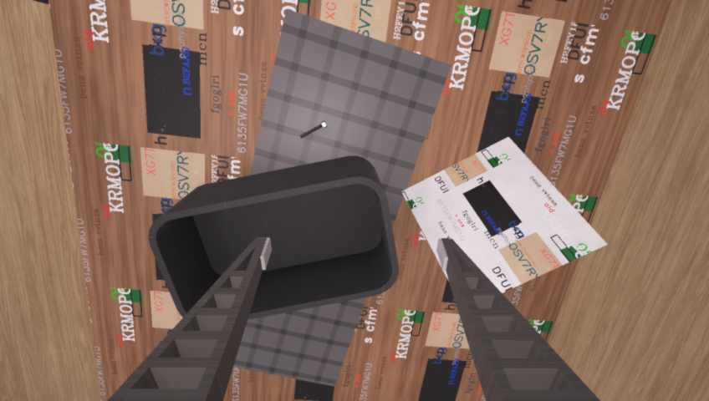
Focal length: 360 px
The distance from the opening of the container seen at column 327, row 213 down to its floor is 9.8 centimetres.
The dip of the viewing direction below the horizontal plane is 71°.
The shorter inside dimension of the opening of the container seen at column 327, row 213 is 13.1 centimetres.
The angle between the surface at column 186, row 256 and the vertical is 0°.
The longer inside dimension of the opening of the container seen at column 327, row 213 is 24.5 centimetres.
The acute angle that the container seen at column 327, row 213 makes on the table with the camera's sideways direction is 11°.
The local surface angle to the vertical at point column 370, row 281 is 0°.
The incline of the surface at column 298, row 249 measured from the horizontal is 0°.
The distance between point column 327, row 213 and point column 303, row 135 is 10.9 centimetres.
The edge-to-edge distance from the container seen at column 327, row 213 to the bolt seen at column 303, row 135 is 3.5 centimetres.
